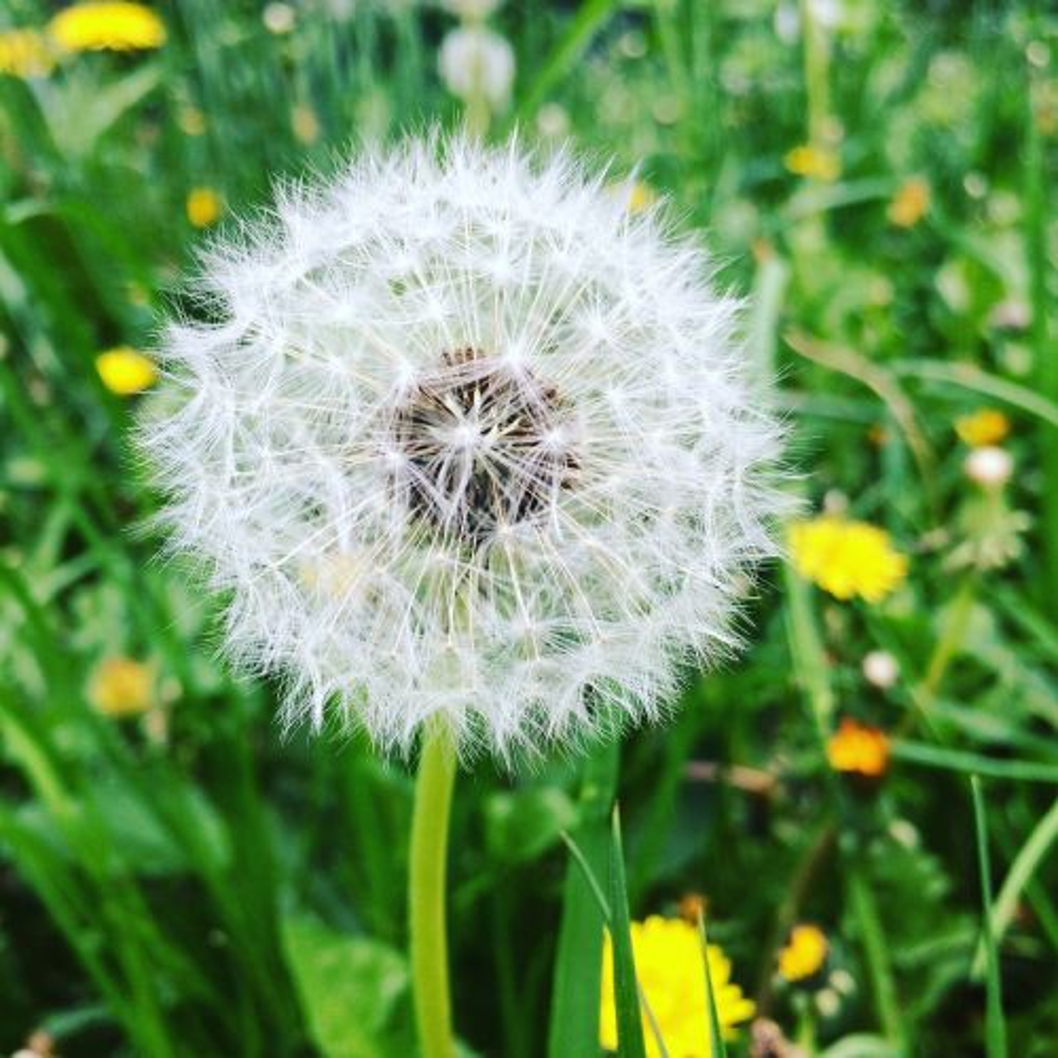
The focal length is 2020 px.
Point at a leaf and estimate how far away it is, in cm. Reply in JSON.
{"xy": [527, 822], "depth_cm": 44.1}
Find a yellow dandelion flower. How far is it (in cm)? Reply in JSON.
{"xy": [847, 557], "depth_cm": 45.7}
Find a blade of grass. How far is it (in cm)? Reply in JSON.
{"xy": [877, 957], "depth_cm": 40.6}
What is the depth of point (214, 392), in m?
0.349
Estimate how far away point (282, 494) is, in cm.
34.3
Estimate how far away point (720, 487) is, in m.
0.343
